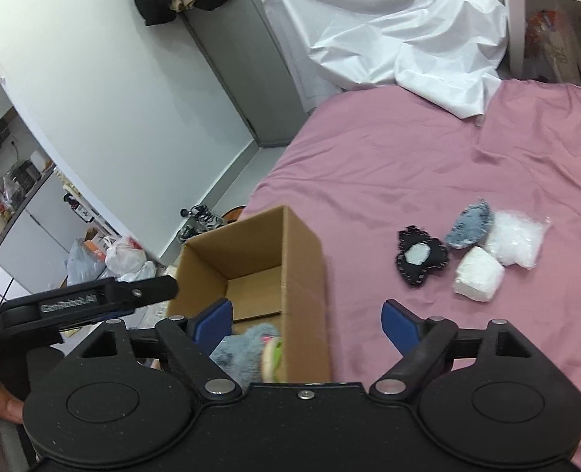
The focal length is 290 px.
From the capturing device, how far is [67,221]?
5.822 ft

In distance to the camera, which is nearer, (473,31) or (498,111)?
(498,111)

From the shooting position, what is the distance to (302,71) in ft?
2.550

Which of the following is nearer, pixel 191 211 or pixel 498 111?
pixel 498 111

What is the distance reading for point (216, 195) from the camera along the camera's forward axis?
1.536m

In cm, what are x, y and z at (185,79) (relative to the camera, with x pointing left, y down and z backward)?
(55.9, -81.4, -128.8)

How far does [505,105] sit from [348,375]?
0.495 meters

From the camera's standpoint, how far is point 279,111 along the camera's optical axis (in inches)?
57.80

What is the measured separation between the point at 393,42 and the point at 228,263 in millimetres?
678

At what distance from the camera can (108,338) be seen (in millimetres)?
77

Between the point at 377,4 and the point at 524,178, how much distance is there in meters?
0.682

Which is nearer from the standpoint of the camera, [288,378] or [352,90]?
[288,378]

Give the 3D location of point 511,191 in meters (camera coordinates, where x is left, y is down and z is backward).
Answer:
(-0.269, -0.054, -0.275)

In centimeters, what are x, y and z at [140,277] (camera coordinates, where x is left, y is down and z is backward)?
(71.7, 19.9, -124.4)

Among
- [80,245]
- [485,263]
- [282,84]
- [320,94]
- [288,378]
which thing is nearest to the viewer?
[288,378]

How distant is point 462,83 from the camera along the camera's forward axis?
45.2 centimetres

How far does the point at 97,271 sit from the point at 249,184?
1.219m

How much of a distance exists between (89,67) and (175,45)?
1.595ft

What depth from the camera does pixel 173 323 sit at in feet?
0.292

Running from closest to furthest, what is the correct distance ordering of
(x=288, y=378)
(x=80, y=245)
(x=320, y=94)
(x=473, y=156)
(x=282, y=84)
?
1. (x=288, y=378)
2. (x=473, y=156)
3. (x=320, y=94)
4. (x=282, y=84)
5. (x=80, y=245)

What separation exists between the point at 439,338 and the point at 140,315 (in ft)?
4.540

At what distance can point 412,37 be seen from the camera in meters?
0.578

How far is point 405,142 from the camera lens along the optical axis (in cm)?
43.0
